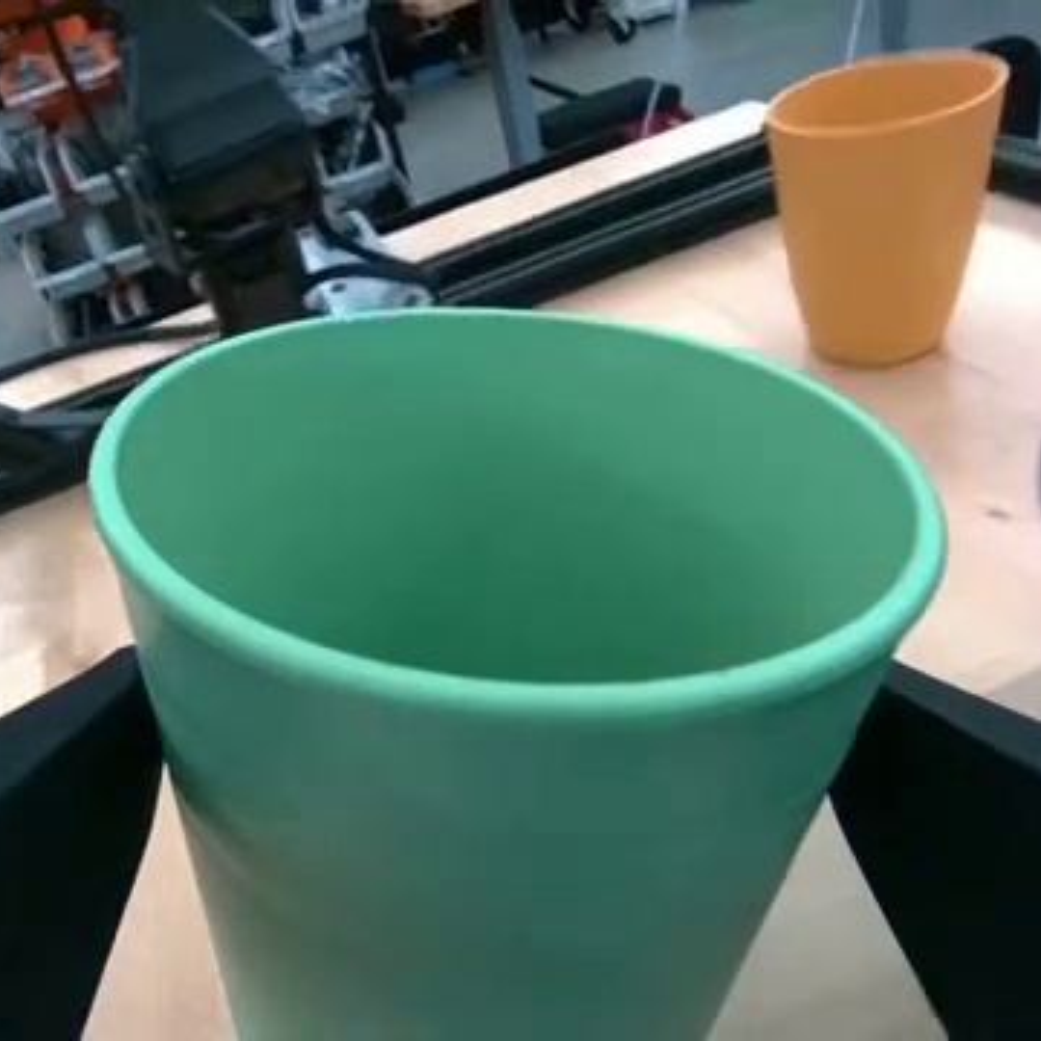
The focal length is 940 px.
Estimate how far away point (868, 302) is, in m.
0.363
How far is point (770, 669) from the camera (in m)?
0.067
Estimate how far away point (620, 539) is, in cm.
13.8
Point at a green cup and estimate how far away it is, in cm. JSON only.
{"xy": [530, 550], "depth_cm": 14.5}
